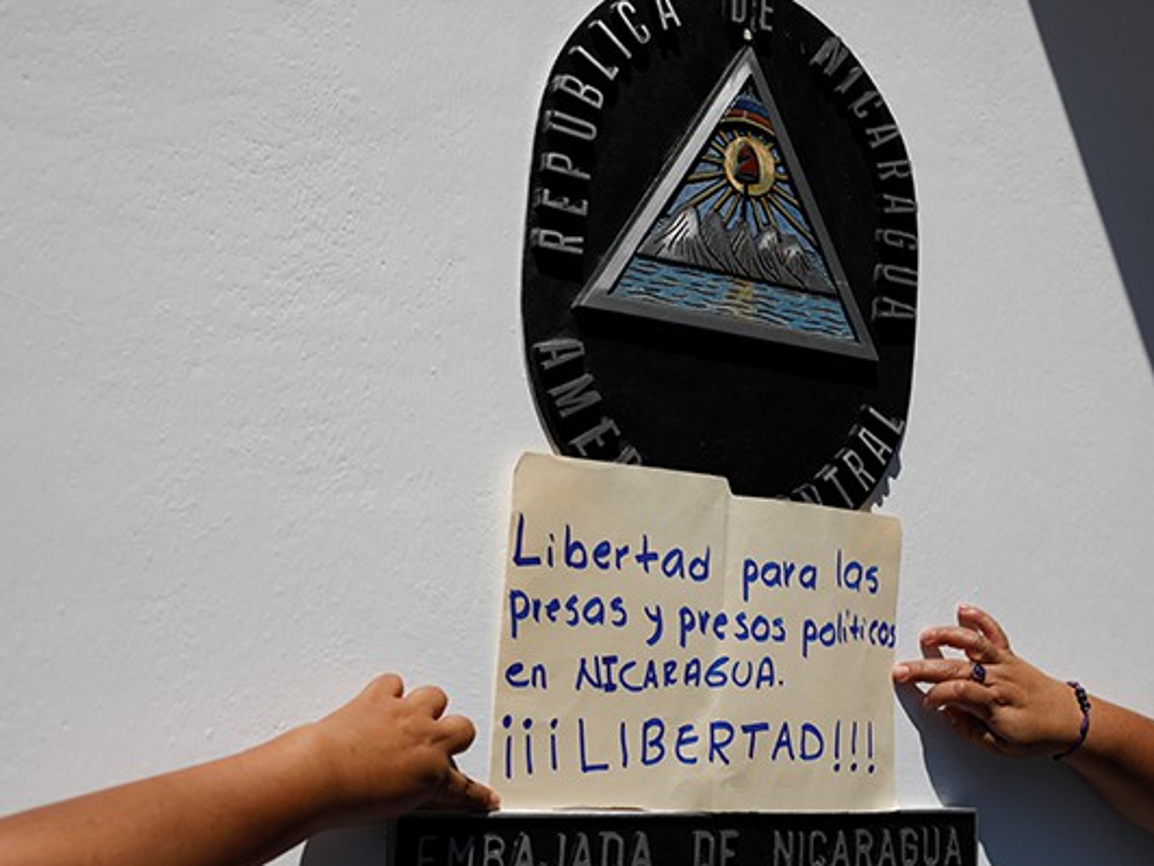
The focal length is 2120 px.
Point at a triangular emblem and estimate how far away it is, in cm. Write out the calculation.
Location: (734, 235)
Opposite edges: (695, 120), (768, 339)
Size in pixels = √((768 - 695)² + (339 - 120)²) = 231 px
Real size ≈ 24.3 cm
Depth = focal length · real size / size in pixels = 2120 · 24.3 / 231 = 223.0 cm
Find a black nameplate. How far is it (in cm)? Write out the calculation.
Location: (671, 854)
Opposite edges: (389, 858), (975, 845)
Size in pixels = √((975 - 389)² + (858 - 845)²) = 586 px
Real size ≈ 58.4 cm
Depth = focal length · real size / size in pixels = 2120 · 58.4 / 586 = 211.3 cm
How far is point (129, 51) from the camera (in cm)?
195.0
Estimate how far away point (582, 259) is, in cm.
213.8
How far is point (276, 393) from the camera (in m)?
1.992
